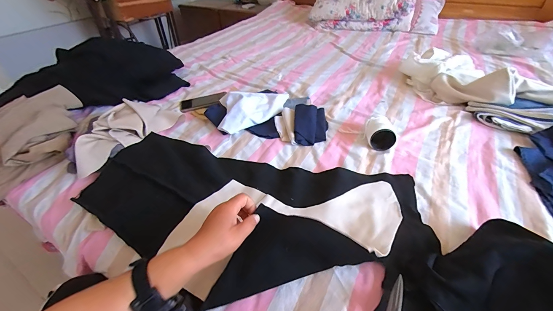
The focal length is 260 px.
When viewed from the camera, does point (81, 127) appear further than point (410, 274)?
Yes

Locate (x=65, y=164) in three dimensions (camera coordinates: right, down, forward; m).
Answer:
(-0.539, 0.024, 0.651)

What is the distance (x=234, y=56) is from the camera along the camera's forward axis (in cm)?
120.9

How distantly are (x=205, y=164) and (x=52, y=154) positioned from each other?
39.9 cm

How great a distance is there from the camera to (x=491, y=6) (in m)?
1.618

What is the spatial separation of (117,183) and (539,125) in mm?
1052

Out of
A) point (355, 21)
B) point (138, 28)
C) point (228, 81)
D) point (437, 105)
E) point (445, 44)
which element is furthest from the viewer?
point (138, 28)

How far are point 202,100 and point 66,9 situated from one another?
1.862 metres

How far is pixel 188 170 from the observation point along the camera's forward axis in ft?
1.959

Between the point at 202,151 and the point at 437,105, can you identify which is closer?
the point at 202,151

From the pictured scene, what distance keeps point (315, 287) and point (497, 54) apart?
1.452 meters

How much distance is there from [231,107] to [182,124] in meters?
0.156

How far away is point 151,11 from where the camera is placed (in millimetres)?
2021

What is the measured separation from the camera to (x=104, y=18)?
6.302 ft

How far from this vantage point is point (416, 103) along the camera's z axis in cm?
83.4

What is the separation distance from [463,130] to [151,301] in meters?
0.818

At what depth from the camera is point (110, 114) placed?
2.283 ft

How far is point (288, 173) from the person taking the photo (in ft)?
1.949

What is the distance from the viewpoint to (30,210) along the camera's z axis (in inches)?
24.28

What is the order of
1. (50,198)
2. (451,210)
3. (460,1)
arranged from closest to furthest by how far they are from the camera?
(451,210)
(50,198)
(460,1)

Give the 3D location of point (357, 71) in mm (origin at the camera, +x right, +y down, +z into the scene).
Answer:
(335, -347, 1059)

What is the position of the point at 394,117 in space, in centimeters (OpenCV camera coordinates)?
(35.6, -11.4, 77.2)

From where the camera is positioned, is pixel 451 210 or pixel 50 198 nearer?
pixel 451 210
